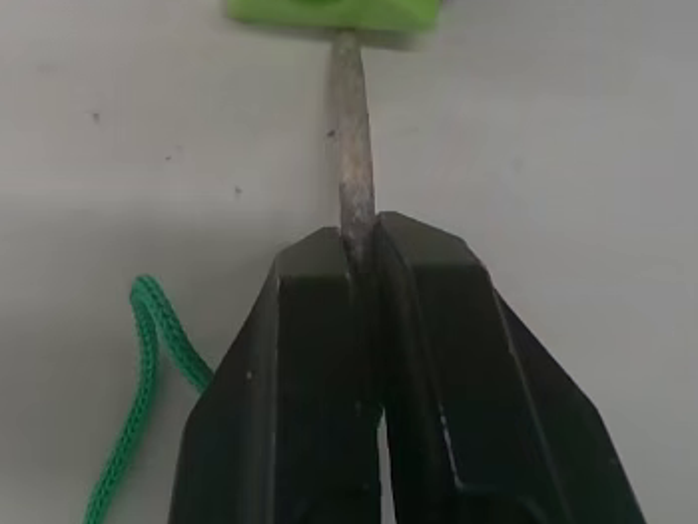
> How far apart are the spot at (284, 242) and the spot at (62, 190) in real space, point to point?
About 3.2 centimeters.
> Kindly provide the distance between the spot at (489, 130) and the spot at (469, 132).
About 0.3 centimeters.
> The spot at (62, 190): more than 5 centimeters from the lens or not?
Yes.
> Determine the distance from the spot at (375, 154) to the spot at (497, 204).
About 1.9 centimeters.
